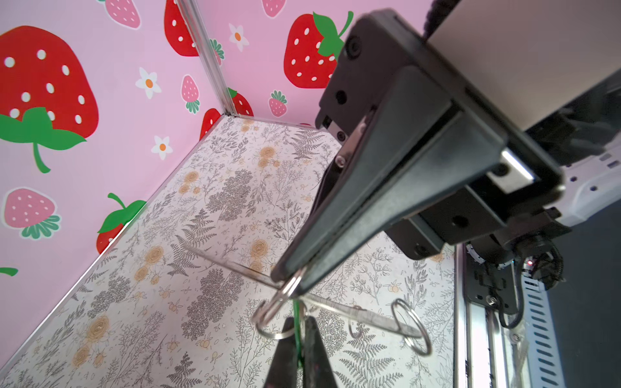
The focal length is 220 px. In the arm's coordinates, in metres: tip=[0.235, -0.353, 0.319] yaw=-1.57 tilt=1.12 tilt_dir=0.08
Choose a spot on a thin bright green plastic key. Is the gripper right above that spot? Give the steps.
Thin bright green plastic key: pixel (298, 327)
Where the gripper would land: (299, 329)
Gap right in the image ≈ 0.001 m
Gap up in the image ≈ -0.001 m
Image right, in the arm's axes = (cos(yaw), sin(yaw)) = (cos(-1.57), sin(-1.57)) = (0.001, -1.000)
Image up, in the arm's axes = (-sin(yaw), cos(yaw)) = (1.000, 0.001)
Move = gap right × image right + gap up × image up = 0.001 × (0.001, -1.000) + (-0.001) × (1.000, 0.001) = (-0.001, -0.001) m
Target = tip + move = (0.235, -0.353) + (-0.001, -0.001) = (0.234, -0.354) m
Length of the move = √((-0.001)² + (-0.001)²) = 0.001 m
Lined up (within 0.02 m)? 0.001 < 0.02, so yes
